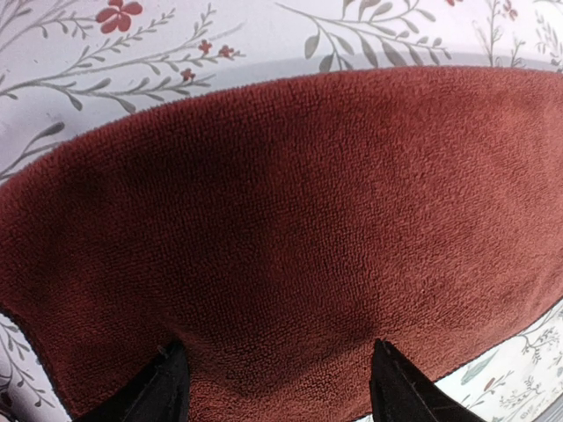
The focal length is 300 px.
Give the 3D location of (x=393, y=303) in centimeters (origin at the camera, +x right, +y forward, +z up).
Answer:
(4.1, 9.9, -3.5)

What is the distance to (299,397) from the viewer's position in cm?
10.0

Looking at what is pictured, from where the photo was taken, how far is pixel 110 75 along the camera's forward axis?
7.5 centimetres

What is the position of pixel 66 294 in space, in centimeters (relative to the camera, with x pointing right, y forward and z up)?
(-6.7, 7.5, -2.8)

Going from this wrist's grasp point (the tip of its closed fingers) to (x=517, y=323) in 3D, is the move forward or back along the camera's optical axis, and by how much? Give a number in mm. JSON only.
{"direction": "forward", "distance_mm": 27}

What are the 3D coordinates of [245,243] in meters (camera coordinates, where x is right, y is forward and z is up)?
(-0.009, 0.085, -0.011)

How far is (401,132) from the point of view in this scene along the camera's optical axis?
88 mm

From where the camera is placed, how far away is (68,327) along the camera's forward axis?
0.077 m

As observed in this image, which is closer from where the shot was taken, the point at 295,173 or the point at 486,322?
the point at 295,173

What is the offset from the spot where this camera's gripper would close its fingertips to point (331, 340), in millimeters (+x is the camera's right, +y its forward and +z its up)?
(18, 3, 5)

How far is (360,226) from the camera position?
0.091 metres

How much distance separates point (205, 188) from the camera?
0.079 meters

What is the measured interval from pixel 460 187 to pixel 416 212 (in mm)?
22

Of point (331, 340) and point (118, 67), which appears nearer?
point (118, 67)

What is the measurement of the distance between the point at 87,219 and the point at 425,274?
113 mm

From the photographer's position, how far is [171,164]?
0.245ft

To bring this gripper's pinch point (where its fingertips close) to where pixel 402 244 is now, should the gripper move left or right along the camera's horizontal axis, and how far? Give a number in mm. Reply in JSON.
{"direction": "right", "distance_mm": 42}

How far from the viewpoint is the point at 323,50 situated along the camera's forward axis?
8.6 cm

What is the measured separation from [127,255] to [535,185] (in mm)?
171

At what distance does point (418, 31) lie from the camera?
0.090 metres

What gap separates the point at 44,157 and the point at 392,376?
0.117m

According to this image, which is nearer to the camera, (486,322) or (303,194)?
(303,194)

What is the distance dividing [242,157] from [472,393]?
19.9 cm

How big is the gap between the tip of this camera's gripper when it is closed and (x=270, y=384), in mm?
13

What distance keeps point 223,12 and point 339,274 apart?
3.56 inches
